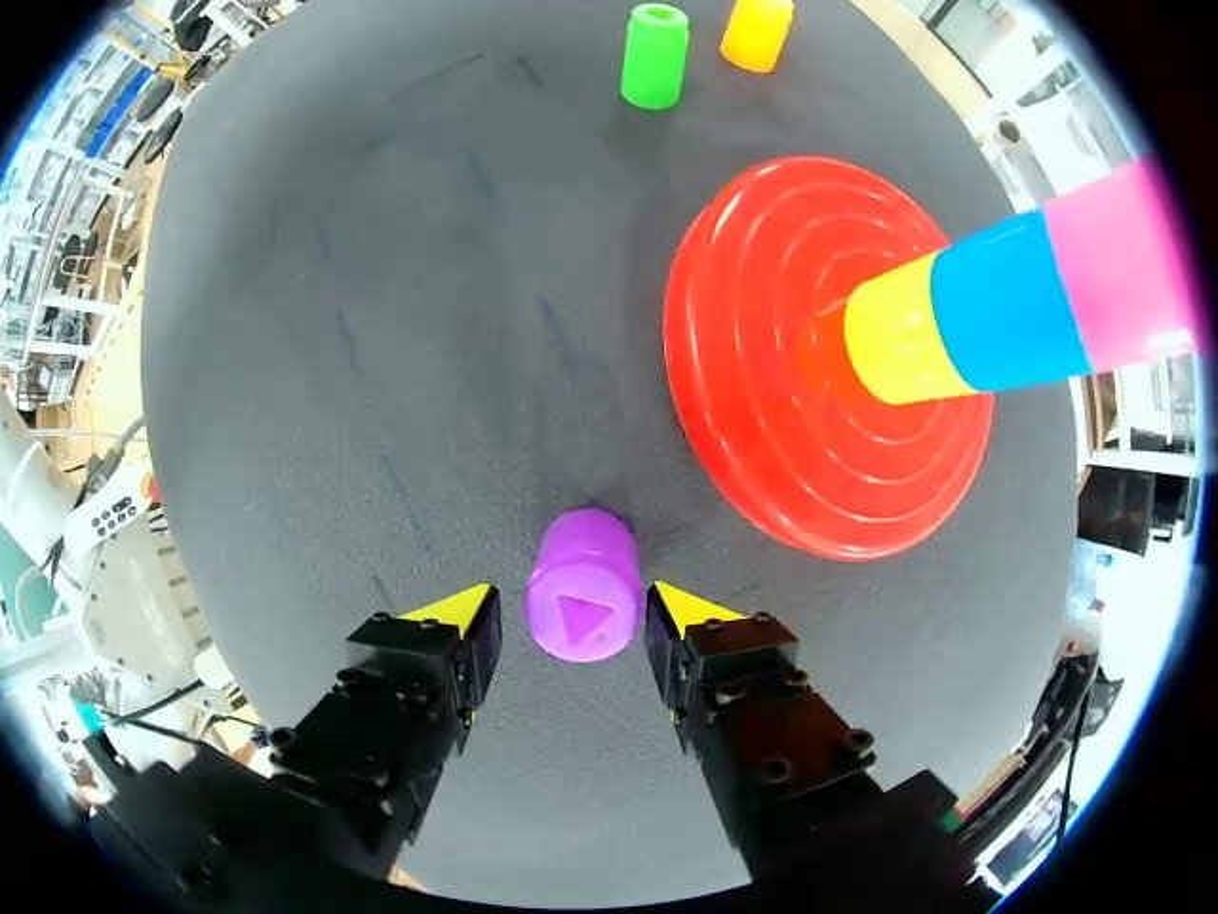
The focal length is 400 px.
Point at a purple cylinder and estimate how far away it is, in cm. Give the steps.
Pixel: (581, 596)
Opposite edges: (526, 585), (642, 585)
Apparent size = 642 - 526 = 116 px
Physical size ≈ 3.1 cm
Distance = focal length · physical size / apparent size = 400 · 3.1 / 116 = 10.7 cm
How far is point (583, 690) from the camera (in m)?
0.15
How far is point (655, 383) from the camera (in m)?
0.14
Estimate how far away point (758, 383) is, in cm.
12.6
